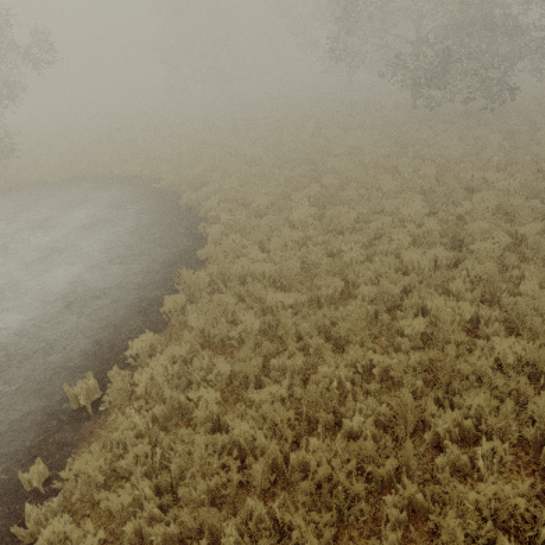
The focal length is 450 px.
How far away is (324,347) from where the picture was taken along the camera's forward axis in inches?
295

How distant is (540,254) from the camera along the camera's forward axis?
28.9ft

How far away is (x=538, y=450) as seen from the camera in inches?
219

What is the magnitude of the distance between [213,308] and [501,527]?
496 centimetres

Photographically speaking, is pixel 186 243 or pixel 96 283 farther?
pixel 186 243

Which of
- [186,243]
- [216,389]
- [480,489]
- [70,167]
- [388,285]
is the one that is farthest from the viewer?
[70,167]

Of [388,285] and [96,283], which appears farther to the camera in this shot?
[96,283]

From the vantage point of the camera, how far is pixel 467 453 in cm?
546

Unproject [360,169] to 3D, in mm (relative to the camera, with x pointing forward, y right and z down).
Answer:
(14949, 3028, -3610)

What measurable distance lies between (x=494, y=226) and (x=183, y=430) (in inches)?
316

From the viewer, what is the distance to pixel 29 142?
30.0m

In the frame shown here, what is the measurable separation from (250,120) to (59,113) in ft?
90.1

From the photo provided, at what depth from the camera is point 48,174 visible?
21.6 m

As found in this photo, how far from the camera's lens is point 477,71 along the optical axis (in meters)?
21.1

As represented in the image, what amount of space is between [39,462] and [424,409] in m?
4.98

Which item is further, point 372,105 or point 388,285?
point 372,105

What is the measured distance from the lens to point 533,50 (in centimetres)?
2024

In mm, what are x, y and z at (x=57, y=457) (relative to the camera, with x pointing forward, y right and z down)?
(6362, -2816, 2363)

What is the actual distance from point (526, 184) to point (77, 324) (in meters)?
11.7

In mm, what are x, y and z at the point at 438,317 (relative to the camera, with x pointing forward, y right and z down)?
(7034, 2561, 636)

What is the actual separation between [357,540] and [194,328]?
4.43 m

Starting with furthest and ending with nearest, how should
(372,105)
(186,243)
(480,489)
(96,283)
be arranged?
(372,105), (186,243), (96,283), (480,489)

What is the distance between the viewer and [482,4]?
62.2ft
